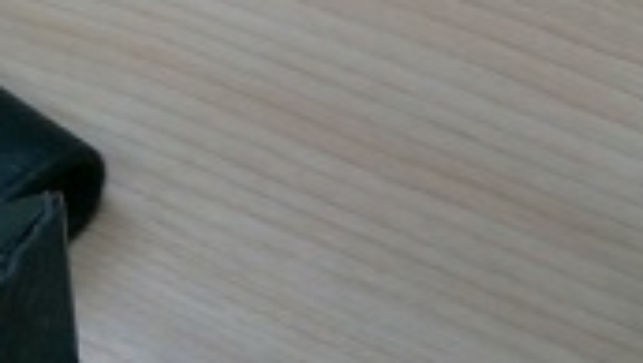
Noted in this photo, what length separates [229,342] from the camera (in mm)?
135

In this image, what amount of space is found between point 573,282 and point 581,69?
0.053 m

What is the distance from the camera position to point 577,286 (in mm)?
145

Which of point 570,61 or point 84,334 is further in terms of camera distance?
point 570,61

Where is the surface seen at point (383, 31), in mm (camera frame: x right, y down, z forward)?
(14, -33, 179)

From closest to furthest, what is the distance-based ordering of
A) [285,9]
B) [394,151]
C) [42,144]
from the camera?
[42,144], [394,151], [285,9]

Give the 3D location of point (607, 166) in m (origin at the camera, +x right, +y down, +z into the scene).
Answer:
(0.057, -0.003, 0.161)

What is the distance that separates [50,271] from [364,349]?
63 mm

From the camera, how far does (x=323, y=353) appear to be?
135 millimetres

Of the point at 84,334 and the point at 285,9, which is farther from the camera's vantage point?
the point at 285,9

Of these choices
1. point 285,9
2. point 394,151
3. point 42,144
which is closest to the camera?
point 42,144

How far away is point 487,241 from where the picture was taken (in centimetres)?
14.9

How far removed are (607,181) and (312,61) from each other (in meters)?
0.065

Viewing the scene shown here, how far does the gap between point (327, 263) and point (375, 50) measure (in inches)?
2.12

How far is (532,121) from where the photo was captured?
167 mm

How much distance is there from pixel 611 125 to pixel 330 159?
2.33 inches

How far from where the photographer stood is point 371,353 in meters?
0.135

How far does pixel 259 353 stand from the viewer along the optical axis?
0.134m

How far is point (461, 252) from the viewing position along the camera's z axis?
0.148 meters

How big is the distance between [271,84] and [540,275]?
66 millimetres

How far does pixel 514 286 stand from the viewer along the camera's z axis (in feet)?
0.473

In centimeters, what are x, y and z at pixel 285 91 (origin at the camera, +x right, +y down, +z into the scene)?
(-0.7, -1.8, 16.7)

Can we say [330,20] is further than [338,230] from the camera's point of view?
Yes
